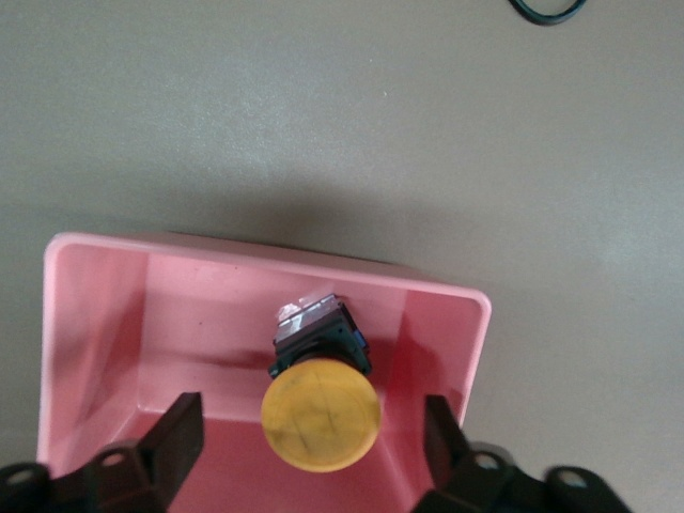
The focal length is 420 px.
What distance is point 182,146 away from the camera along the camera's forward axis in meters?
0.19

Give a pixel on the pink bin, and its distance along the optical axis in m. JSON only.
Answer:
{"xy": [96, 321], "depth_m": 0.149}

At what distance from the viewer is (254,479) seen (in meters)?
0.18

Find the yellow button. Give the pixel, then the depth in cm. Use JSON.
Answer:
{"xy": [321, 417], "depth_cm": 13.2}

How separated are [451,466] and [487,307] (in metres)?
0.06

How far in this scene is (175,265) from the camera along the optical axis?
196mm

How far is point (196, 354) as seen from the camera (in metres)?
0.21

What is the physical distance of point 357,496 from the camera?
0.19m

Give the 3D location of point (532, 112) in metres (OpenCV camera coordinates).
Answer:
(0.095, -0.074, 0.208)

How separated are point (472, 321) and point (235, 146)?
0.13 meters

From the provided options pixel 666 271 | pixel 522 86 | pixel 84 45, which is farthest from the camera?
pixel 666 271

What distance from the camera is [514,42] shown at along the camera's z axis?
0.20 metres

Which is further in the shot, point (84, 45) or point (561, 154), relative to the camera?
point (561, 154)

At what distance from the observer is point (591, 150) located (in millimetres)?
216

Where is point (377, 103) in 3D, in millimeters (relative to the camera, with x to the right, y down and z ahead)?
(16, -74, 197)

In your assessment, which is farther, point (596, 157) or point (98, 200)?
point (596, 157)

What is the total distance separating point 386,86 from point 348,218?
0.215 ft

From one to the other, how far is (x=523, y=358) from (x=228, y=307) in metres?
0.17

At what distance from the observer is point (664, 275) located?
9.31 inches
